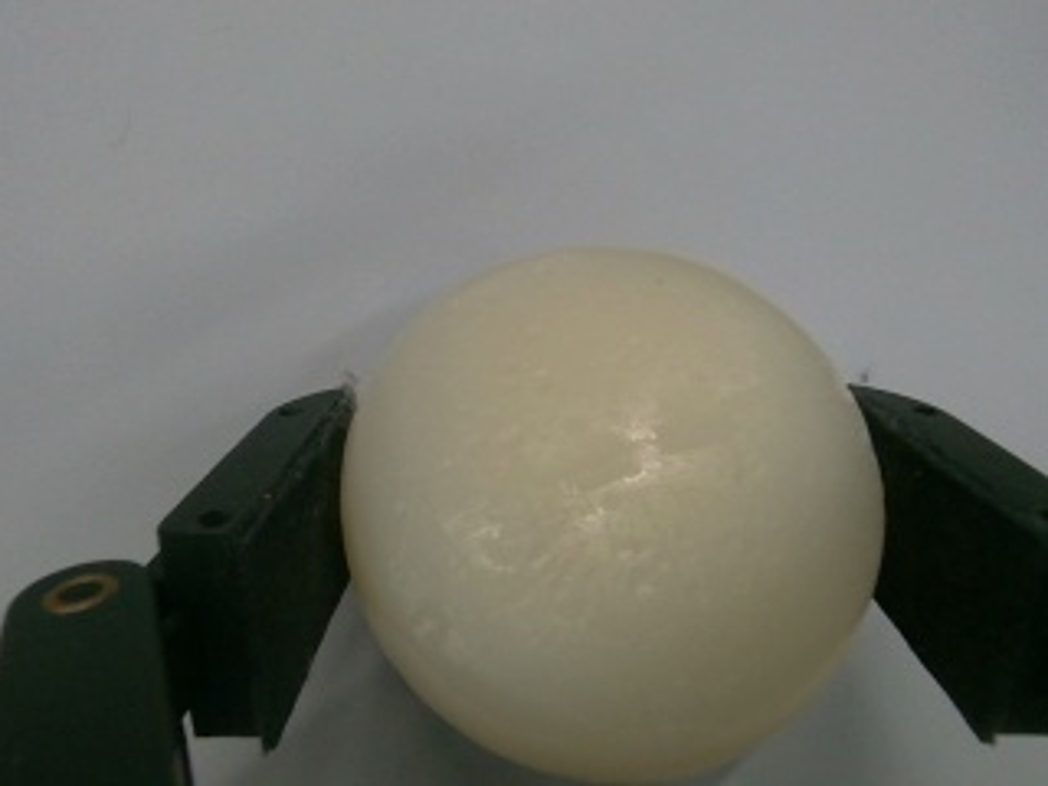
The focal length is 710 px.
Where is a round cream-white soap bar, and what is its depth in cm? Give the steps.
Location: (614, 483)
Endpoints: (345, 515), (882, 515)
Size in pixels = 882 − 345 = 537 px
Physical size ≈ 5.8 cm
Distance from the camera = focal length × physical size / size in pixels = 710 × 5.8 / 537 = 7.7 cm
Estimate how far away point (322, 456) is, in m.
0.082
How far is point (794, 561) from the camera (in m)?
0.071
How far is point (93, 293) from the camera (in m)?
0.128
